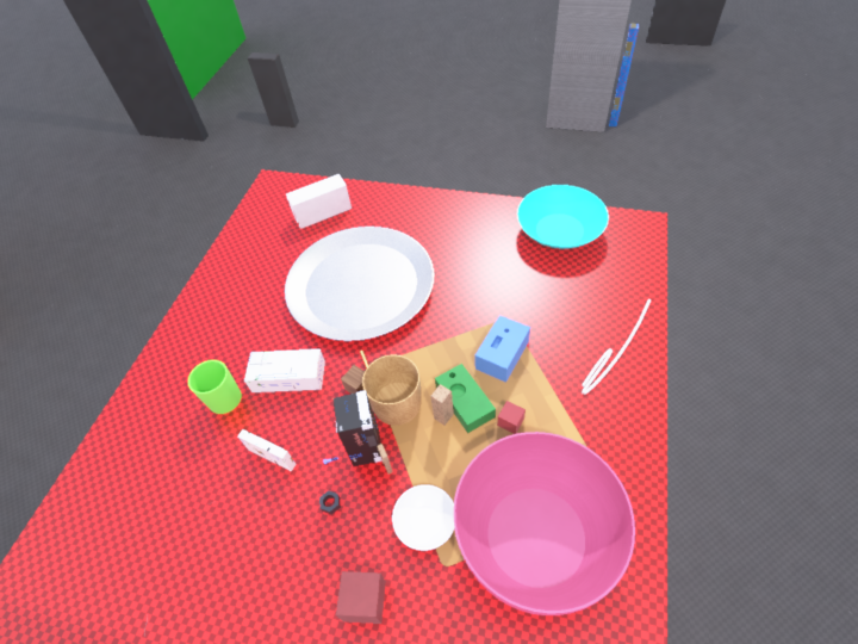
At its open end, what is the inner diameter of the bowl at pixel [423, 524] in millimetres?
Approx. 79 millimetres.

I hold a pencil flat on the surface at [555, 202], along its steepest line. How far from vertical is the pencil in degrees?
Approx. 47°.

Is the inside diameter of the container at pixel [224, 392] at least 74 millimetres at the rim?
No.

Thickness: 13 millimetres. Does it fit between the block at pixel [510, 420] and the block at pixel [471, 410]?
No.

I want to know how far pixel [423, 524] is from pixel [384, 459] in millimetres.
Approx. 99 millimetres.

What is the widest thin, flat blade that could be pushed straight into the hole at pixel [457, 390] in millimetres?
Approx. 24 millimetres.

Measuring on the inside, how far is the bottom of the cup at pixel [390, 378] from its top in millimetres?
Approx. 71 millimetres.

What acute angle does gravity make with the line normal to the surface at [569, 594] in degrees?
Approx. 53°.

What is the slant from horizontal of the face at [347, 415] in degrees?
Approx. 0°.

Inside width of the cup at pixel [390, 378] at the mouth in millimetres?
Approx. 79 millimetres.

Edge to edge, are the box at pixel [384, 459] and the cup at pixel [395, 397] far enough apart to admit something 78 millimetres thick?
No.

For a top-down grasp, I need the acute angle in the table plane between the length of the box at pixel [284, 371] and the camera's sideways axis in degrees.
Approx. 0°.

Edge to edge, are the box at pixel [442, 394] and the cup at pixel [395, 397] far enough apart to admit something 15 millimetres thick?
Yes.

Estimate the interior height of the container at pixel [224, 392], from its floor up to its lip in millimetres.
Approx. 65 millimetres.

